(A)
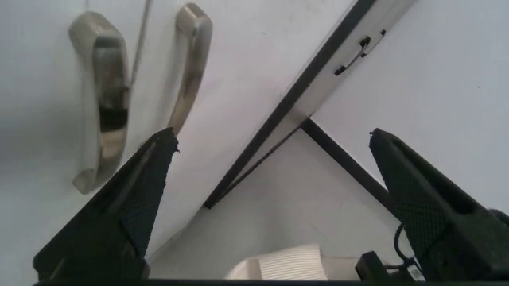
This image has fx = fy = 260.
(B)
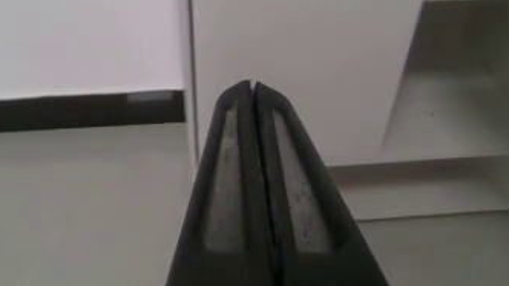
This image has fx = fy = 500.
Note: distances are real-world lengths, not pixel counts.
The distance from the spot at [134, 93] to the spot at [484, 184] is 47.5 cm.
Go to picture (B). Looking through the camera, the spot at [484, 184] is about 67.1 cm away.
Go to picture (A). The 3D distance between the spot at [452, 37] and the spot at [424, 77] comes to 14.2 cm.
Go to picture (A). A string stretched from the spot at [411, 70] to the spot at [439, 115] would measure 19.2 cm.
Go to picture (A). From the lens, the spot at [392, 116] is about 98.9 cm away.
